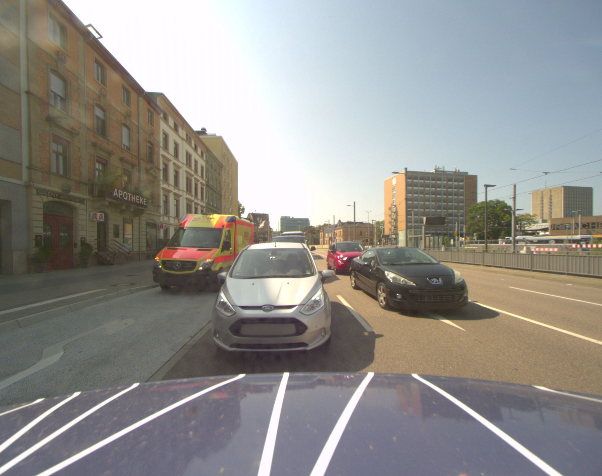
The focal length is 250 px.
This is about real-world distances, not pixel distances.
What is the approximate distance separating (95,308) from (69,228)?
12957 mm

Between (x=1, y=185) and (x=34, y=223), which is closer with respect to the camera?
(x=1, y=185)

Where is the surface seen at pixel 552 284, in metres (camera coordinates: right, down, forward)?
(9.89, 1.84, 10.45)

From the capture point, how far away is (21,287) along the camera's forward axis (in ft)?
28.3

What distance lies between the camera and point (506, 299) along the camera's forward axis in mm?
7378

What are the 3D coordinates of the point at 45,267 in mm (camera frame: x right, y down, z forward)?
(-13368, 1539, 12202)

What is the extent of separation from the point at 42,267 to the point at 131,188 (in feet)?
33.0

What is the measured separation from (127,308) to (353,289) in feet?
21.0

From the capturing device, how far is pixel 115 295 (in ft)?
22.1

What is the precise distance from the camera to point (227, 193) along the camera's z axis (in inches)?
2041

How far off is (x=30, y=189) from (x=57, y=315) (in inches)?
470

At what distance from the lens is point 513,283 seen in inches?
415

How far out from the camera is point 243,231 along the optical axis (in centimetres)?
1073

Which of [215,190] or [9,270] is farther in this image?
[215,190]

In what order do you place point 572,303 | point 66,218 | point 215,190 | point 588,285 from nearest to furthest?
point 572,303 < point 588,285 < point 66,218 < point 215,190

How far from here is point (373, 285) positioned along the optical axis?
6130mm

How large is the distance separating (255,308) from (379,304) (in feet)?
12.1

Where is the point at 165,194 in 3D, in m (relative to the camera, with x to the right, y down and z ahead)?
(-14.58, -4.59, 26.06)

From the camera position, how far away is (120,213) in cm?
1869

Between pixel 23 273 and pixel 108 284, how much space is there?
6.62 metres

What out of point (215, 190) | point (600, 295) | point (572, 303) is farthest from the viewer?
point (215, 190)

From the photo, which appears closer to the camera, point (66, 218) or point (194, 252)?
point (194, 252)

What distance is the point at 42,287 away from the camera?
28.3 feet
